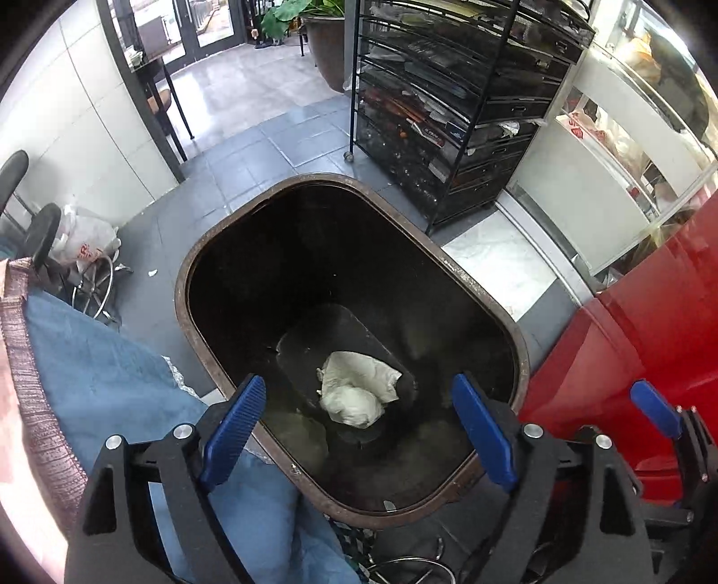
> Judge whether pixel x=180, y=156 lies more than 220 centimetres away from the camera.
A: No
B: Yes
A
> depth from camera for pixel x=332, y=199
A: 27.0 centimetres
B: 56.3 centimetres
A
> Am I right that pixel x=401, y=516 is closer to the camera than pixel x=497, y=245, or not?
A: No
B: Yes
B
